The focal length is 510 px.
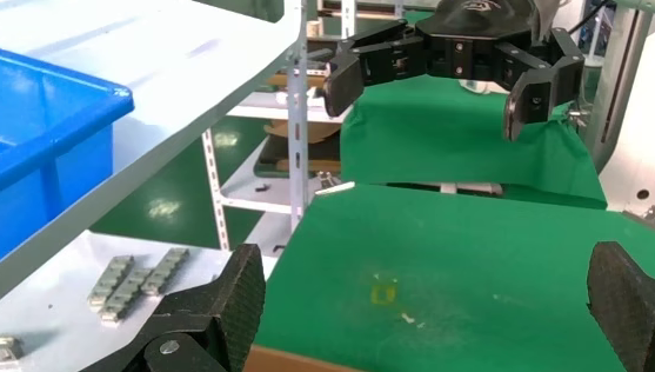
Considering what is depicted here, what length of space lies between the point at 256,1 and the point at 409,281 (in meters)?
3.74

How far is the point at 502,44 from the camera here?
0.31 metres

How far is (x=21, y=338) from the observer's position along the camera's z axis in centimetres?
79.5

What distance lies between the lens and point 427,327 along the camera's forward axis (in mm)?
619

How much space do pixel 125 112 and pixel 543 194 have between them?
1203mm

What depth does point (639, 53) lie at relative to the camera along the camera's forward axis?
1612 mm

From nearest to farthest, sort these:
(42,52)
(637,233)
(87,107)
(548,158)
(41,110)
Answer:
(87,107) < (41,110) < (42,52) < (637,233) < (548,158)

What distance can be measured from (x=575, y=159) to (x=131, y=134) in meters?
1.16

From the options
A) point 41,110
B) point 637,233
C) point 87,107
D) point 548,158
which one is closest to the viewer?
point 87,107

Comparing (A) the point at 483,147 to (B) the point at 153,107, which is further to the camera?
(A) the point at 483,147

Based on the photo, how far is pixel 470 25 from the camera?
316 mm

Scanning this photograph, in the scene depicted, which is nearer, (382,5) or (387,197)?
(387,197)

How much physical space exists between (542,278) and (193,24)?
601 millimetres

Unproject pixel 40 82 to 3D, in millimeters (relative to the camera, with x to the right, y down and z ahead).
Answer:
(-206, -73, 404)

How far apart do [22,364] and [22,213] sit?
549 millimetres

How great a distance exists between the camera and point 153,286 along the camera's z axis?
870 mm

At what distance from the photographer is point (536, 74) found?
0.836 feet

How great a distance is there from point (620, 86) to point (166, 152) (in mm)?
1699

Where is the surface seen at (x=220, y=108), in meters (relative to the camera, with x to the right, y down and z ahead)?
(-0.107, -0.078, 0.548)

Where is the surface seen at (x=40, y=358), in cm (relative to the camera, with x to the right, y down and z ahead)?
(-40.5, 24.8, 76.1)

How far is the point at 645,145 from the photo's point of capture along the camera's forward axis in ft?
5.60

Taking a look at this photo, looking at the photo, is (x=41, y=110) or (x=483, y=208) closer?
(x=41, y=110)

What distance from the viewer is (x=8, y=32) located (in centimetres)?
66.8
